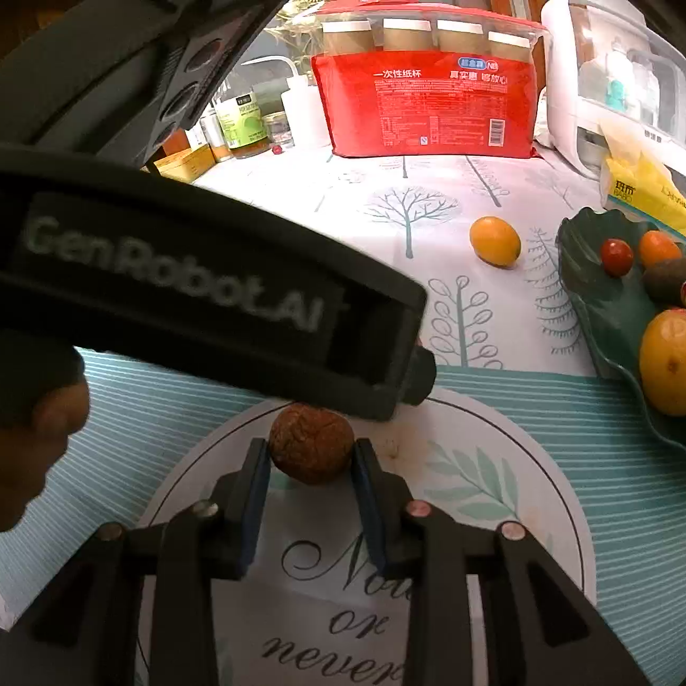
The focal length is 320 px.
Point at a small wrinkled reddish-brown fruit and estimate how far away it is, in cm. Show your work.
Pixel: (310, 441)
Endpoints: (269, 435), (350, 454)
Size in pixels = sqrt((350 - 269)**2 + (454 - 435)**2) = 83 px
Actual size ~ 3.0 cm
Depth = focal length * actual size / size in pixels = 320 * 3.0 / 83 = 11.6 cm
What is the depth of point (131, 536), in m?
0.066
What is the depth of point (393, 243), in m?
0.215
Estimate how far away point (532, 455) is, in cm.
10.9
